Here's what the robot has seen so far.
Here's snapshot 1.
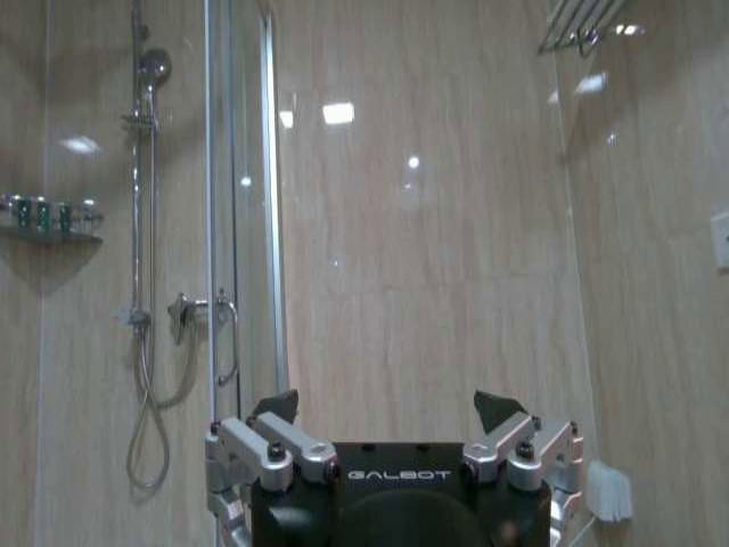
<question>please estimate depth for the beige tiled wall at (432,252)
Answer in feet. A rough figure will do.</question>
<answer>5 ft</answer>
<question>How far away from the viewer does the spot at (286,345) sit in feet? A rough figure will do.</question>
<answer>4 ft</answer>
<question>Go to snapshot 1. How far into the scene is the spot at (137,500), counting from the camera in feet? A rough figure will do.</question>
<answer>4 ft</answer>
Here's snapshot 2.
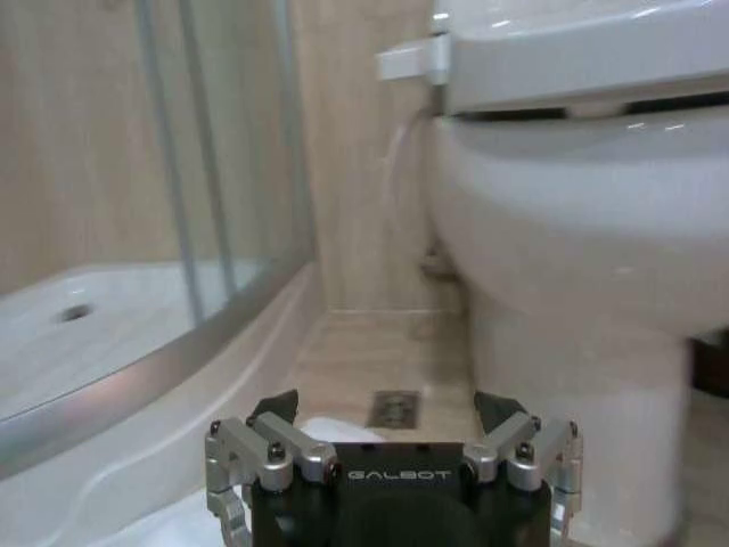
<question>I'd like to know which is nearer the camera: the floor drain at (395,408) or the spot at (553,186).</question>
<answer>the spot at (553,186)</answer>
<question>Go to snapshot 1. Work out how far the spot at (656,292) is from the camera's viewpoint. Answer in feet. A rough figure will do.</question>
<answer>3 ft</answer>
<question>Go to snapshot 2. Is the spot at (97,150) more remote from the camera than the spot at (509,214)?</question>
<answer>yep</answer>
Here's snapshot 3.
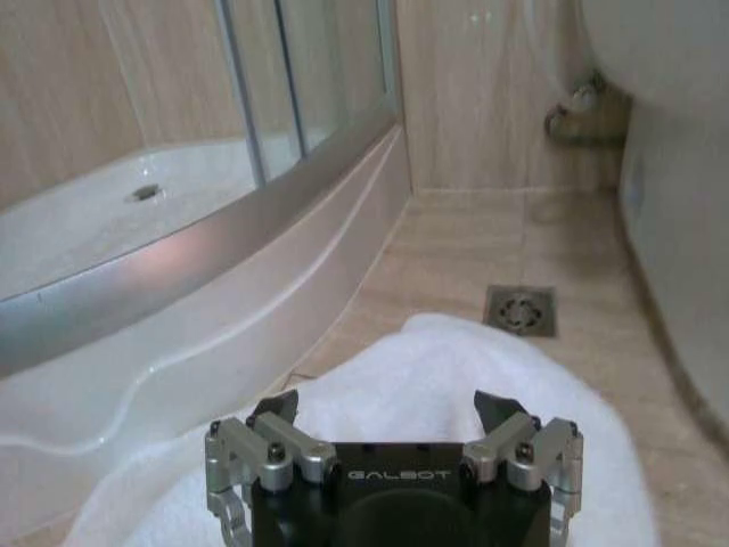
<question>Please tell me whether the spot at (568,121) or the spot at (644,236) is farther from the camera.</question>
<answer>the spot at (568,121)</answer>
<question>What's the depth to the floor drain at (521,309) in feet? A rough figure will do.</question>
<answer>2 ft</answer>
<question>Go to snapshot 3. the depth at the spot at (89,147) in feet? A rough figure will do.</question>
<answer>4 ft</answer>
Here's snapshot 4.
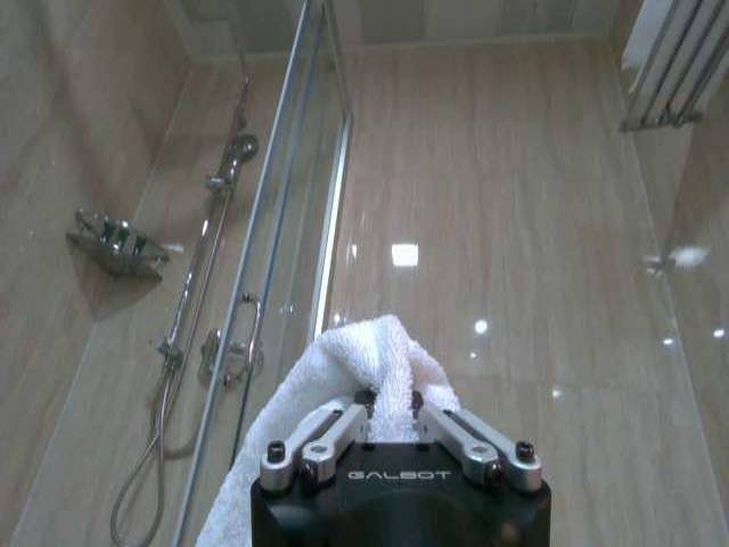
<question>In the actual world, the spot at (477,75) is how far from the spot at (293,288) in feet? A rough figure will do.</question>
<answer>4 ft</answer>
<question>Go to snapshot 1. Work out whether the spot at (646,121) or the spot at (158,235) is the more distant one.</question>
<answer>the spot at (158,235)</answer>
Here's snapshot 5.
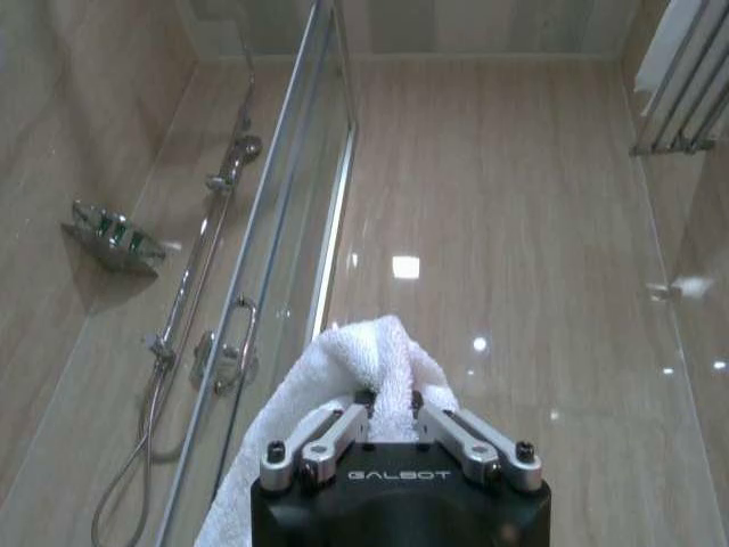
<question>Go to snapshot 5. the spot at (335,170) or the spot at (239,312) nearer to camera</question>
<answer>the spot at (239,312)</answer>
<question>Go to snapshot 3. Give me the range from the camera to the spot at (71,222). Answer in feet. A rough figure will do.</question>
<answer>3 ft</answer>
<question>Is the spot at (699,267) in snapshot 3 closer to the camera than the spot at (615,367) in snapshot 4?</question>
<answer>yep</answer>
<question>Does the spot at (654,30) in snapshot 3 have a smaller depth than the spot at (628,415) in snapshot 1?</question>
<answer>yep</answer>
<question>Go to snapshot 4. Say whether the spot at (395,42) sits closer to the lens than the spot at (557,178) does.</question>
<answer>nope</answer>
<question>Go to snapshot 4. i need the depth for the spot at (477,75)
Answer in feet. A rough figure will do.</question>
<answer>5 ft</answer>
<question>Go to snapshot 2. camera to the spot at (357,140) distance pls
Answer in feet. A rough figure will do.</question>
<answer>3 ft</answer>
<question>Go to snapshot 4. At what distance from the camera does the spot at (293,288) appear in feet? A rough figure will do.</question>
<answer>3 ft</answer>
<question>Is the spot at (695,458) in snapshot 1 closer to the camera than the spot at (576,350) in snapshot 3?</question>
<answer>nope</answer>
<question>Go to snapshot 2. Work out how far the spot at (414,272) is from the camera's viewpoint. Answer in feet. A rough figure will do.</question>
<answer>4 ft</answer>
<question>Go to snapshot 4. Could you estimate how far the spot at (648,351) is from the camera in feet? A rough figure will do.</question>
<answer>4 ft</answer>
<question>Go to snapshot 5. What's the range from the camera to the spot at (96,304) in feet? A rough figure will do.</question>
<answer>5 ft</answer>
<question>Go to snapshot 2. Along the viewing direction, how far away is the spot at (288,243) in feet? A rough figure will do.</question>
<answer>4 ft</answer>
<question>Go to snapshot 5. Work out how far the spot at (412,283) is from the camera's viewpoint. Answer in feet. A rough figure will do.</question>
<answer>4 ft</answer>
